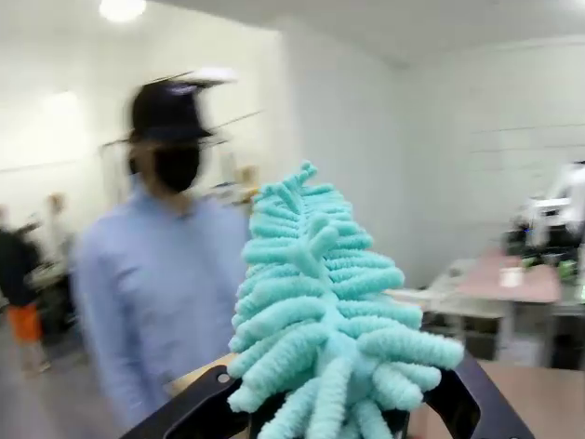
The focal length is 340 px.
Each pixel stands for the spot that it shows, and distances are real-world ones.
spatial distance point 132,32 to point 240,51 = 10 feet
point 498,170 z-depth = 9 feet
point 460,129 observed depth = 10 feet
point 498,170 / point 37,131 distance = 21 feet
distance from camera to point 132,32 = 16 feet
